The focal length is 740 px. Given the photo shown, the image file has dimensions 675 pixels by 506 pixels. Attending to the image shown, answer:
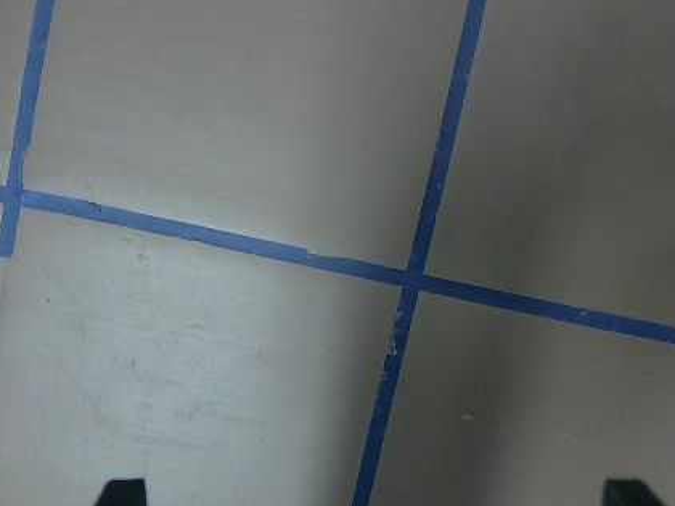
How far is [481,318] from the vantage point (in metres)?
0.444

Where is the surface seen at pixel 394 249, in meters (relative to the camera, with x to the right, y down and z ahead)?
(0.033, -0.002, 0.438)

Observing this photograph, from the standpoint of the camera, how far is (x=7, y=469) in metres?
0.457

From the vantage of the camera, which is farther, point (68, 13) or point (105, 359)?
point (105, 359)

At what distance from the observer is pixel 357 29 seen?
0.421 meters

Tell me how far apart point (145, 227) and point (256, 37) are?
0.421 ft

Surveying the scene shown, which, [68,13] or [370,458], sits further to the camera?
[370,458]

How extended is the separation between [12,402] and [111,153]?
0.165m

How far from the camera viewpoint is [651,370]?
0.448m

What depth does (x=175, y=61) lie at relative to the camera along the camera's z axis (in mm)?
424

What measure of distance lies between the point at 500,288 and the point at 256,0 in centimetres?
21.9

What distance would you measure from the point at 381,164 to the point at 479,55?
0.273ft

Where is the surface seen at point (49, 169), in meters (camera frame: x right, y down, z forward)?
(-0.170, -0.049, 0.432)

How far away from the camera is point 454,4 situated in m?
0.419

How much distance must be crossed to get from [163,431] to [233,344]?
0.229 feet

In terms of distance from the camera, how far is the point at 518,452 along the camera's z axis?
17.91 inches

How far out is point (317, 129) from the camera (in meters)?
0.429

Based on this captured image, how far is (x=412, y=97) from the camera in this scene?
42.6cm

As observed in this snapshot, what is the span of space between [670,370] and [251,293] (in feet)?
0.827

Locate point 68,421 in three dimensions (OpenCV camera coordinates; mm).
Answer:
(-164, 103, 453)

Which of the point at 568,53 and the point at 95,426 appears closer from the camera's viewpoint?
the point at 568,53
